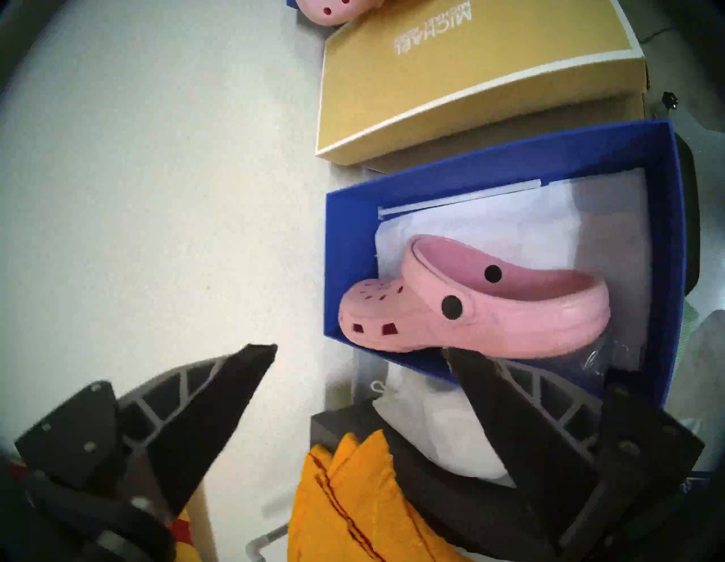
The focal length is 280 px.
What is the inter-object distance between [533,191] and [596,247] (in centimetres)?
7.0

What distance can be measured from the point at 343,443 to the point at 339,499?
0.05 m

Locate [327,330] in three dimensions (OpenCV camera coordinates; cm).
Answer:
(-4.0, 5.8, 31.7)

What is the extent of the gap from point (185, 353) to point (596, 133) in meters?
0.38

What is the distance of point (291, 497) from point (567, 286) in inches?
17.97

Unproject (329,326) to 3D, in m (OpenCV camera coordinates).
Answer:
(-0.038, 0.053, 0.319)

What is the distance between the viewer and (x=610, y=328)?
0.536ft

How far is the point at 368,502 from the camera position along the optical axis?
203 millimetres

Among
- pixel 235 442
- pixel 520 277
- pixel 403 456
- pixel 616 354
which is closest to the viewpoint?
pixel 616 354

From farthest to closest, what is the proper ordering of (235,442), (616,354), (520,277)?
(235,442)
(520,277)
(616,354)

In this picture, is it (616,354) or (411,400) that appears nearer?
(616,354)

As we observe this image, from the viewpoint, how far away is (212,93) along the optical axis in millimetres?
257

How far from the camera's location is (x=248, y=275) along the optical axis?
31.0 centimetres

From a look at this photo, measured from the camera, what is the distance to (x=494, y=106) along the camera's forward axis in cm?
17.0

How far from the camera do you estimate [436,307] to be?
0.620 feet

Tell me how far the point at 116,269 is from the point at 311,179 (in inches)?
9.54

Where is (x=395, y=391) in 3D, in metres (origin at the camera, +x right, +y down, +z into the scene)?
(0.038, 0.125, 0.305)

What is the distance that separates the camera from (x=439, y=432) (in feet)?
0.70

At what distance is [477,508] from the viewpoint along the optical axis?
0.19 metres

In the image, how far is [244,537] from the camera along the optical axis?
0.32 m

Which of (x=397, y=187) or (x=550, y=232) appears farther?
(x=397, y=187)

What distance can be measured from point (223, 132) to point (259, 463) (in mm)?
408
